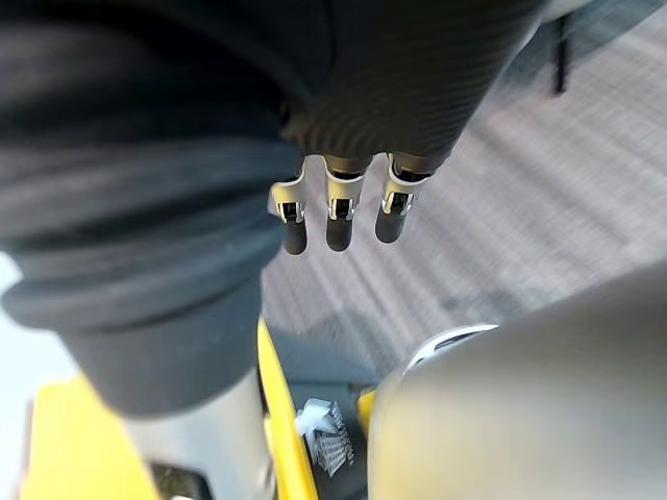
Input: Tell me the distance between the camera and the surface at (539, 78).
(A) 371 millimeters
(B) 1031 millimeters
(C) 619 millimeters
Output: (C)
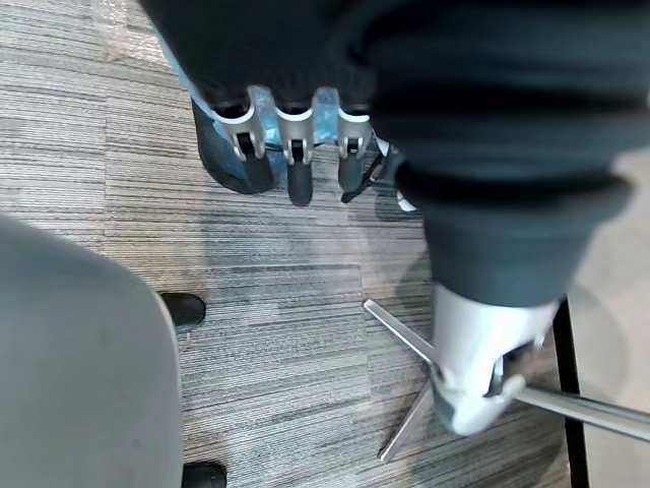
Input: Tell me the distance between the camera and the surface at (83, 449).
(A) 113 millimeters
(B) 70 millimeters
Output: (A)
